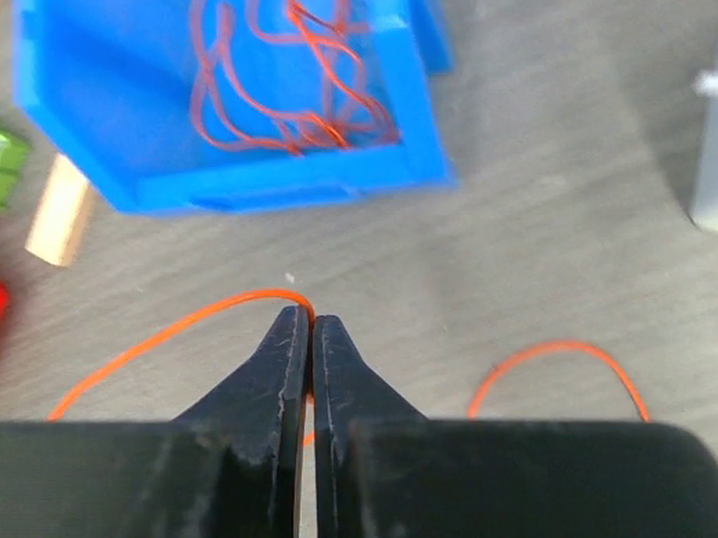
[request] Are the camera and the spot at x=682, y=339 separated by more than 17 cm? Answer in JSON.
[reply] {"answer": true}
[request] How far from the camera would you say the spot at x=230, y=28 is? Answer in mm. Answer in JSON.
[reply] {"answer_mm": 314}
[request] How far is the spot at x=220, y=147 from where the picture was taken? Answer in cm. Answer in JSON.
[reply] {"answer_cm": 31.3}
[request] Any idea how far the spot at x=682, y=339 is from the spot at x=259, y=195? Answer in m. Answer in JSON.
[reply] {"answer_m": 0.188}
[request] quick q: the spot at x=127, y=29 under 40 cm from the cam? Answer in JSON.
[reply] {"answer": true}
